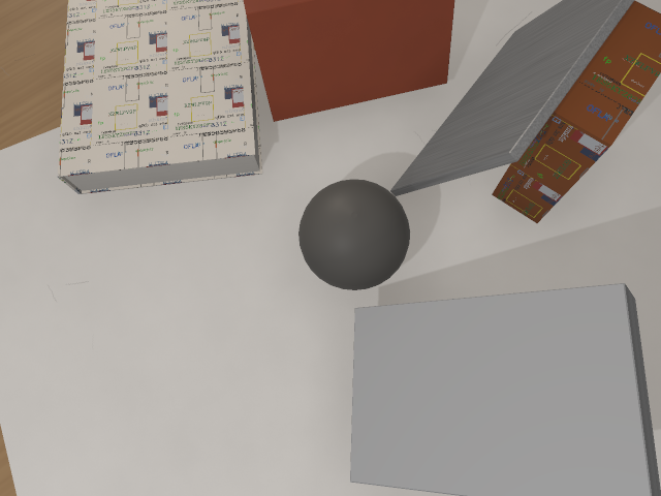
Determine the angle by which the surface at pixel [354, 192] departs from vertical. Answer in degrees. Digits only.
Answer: 63
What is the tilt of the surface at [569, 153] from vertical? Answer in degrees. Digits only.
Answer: 0
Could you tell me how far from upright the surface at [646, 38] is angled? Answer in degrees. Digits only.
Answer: 90
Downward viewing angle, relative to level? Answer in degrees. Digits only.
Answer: 72
